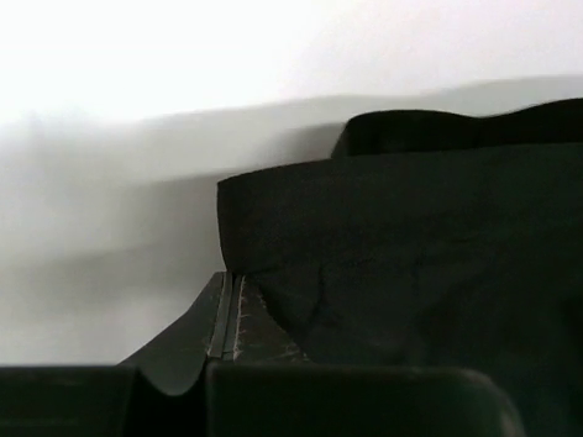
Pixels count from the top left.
In camera coordinates, the spot at (416, 80) has a depth of 27.9 cm.
The camera sees the spot at (82, 224) at a depth of 22.1 cm.
The picture puts the spot at (87, 209) at a depth of 22.0 cm.
The picture puts the spot at (545, 101) at a depth of 32.4 cm.
The camera's distance to the spot at (272, 120) comes out to 24.8 cm.
